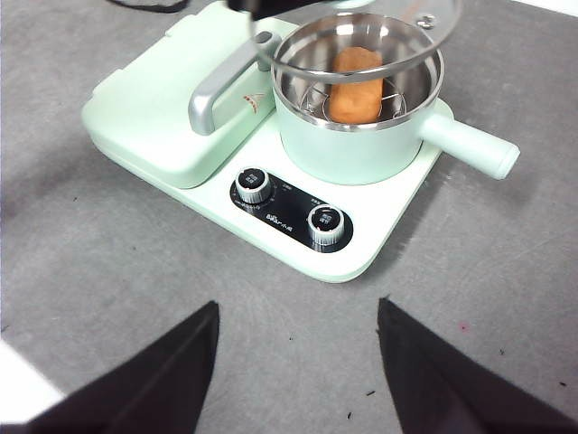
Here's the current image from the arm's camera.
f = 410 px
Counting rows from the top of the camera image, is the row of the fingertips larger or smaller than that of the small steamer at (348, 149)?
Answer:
larger
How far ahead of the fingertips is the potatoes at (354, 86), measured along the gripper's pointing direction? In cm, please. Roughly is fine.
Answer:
28 cm
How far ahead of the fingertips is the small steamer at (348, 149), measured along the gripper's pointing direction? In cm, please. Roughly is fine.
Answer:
26 cm
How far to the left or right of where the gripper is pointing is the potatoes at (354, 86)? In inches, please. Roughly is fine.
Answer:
right by 2 in
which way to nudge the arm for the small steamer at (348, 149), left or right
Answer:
right
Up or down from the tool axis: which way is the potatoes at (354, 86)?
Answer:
up
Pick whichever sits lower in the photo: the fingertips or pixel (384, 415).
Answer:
pixel (384, 415)
